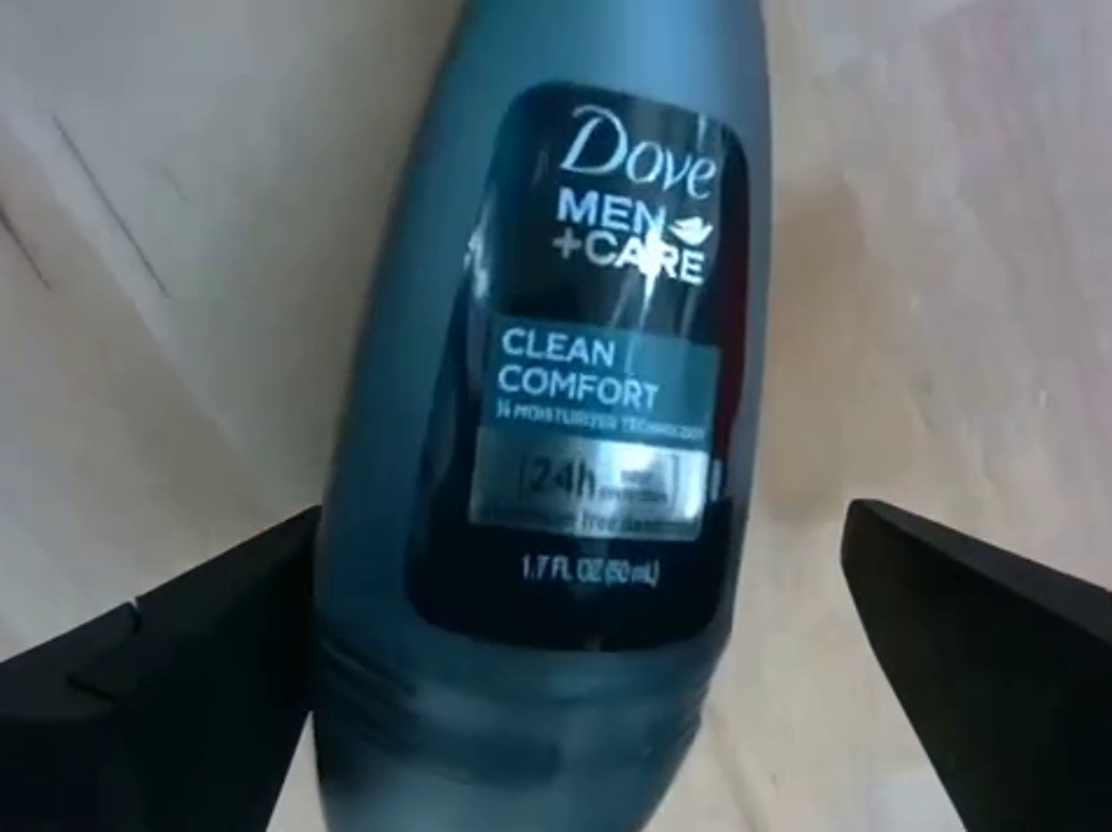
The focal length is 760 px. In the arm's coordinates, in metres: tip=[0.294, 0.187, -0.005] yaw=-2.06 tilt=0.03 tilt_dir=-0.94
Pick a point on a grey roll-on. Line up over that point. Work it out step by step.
Grey roll-on: at (542, 485)
Going straight down, the gripper lands at: (614, 545)
Error right in the picture ≈ -0.011 m
Error up in the picture ≈ 0.025 m
Picture right, in the arm's axes = (cos(yaw), sin(yaw)) = (cos(-2.06), sin(-2.06)) = (-0.470, -0.883)
Picture up, in the arm's axes = (-sin(yaw), cos(yaw)) = (0.883, -0.470)
Move = error right × picture right + error up × picture up = -0.011 × (-0.470, -0.883) + 0.025 × (0.883, -0.470) = (0.027, -0.002) m
New position = tip + move = (0.294, 0.187) + (0.027, -0.002) = (0.321, 0.185) m
Distance to move = √(0.027² + (-0.002)²) = 0.027 m
Lined up before the move (within 0.02 m)? 0.027 ≥ 0.02, so no
